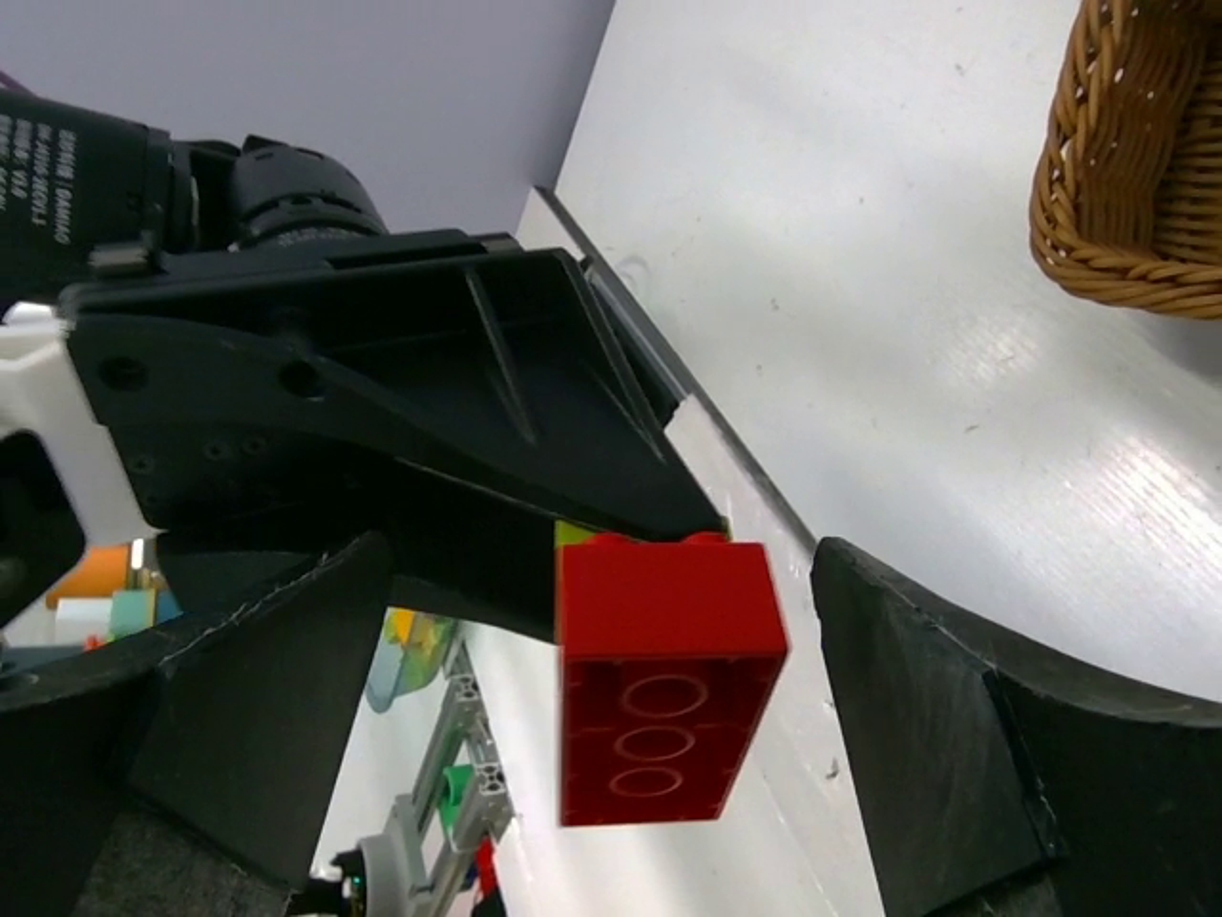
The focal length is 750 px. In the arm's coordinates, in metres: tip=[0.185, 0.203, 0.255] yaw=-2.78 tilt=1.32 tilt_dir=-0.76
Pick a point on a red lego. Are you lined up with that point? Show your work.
Red lego: pixel (669, 629)
Spot straight below the gripper: (1196, 569)
Gap right in the image: about 0.040 m, after correcting for the viewing angle (in raw pixels, the point is left of the landing spot)
Gap up in the image: about -0.014 m
Image right, in the arm's axes = (cos(yaw), sin(yaw)) = (cos(-2.78), sin(-2.78)) = (-0.935, -0.354)
Image up, in the arm's axes = (-sin(yaw), cos(yaw)) = (0.354, -0.935)
Move = gap right * image right + gap up * image up = 0.040 * (-0.935, -0.354) + (-0.014) * (0.354, -0.935) = (-0.042, -0.001) m
Goal = tip + move = (0.185, 0.203) + (-0.042, -0.001) = (0.143, 0.202) m
Length of the move = sqrt((-0.042)^2 + (-0.001)^2) = 0.042 m
Lined up (within 0.02 m)? 0.042 >= 0.02, so no
